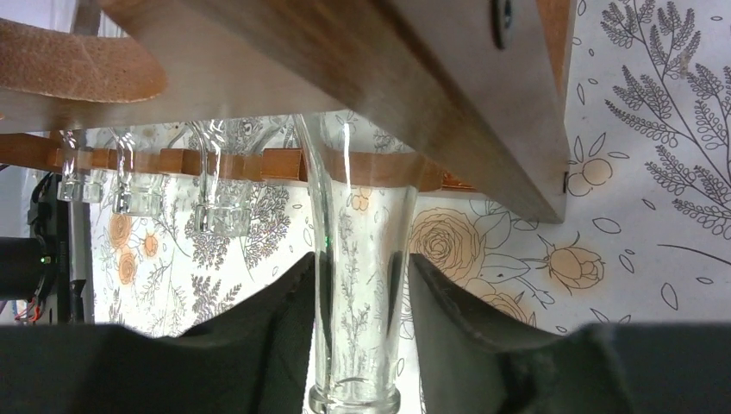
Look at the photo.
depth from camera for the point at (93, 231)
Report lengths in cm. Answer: Around 36.2 cm.
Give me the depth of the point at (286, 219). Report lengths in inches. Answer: Around 9.0 in.
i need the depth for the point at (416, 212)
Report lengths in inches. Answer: Around 7.2 in.
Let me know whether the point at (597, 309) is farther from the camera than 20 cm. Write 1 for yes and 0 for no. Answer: 0
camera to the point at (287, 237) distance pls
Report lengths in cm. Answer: Around 22.7 cm.
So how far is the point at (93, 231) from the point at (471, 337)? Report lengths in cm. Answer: Around 41.4 cm.
